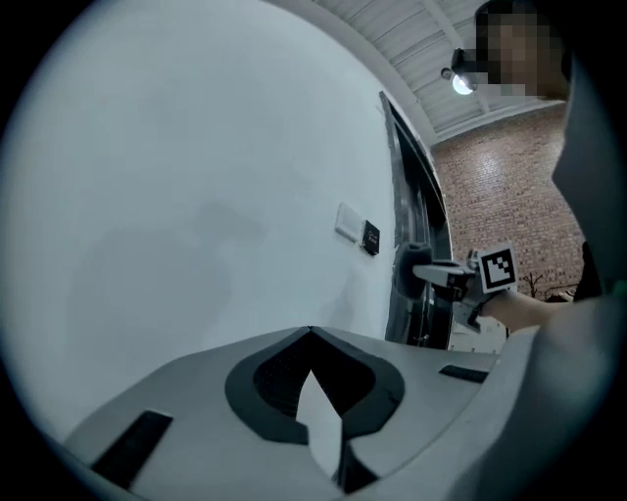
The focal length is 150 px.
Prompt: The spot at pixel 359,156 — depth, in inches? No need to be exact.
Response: 19 in

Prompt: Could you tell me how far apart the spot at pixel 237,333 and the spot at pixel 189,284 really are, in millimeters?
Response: 102 mm

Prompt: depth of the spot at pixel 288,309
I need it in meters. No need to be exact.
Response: 0.25 m

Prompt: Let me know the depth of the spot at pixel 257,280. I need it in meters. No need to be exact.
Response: 0.23 m

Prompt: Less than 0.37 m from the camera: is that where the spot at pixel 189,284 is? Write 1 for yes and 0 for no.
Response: 1

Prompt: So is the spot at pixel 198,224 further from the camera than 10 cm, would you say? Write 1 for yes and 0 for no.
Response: 1

